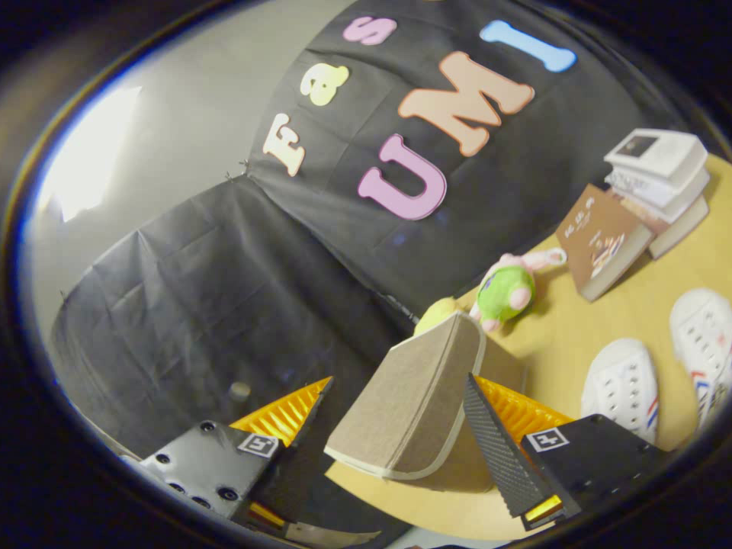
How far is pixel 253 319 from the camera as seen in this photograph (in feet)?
2.787

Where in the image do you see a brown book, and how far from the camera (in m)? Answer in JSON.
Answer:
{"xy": [600, 239], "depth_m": 0.278}

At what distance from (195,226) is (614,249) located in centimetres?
138.7

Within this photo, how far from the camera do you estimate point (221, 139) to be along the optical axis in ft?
3.634

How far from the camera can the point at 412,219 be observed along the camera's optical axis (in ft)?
2.924

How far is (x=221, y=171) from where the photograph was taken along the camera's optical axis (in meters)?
1.212

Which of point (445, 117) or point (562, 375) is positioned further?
point (445, 117)

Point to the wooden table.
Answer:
[718,259]

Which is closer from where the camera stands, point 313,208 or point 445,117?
point 445,117

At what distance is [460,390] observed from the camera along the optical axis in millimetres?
230

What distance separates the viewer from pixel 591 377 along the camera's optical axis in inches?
7.38

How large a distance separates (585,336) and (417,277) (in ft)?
2.566

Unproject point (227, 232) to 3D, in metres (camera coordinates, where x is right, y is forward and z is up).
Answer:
(-0.638, 1.005, 0.218)

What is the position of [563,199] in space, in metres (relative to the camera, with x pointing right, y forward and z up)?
(0.579, 0.549, 0.274)

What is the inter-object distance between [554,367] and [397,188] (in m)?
0.803

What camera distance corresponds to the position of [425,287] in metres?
1.023

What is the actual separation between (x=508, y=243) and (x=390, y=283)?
543mm

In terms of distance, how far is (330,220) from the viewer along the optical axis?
3.599 feet

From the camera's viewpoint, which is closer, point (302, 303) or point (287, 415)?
point (287, 415)
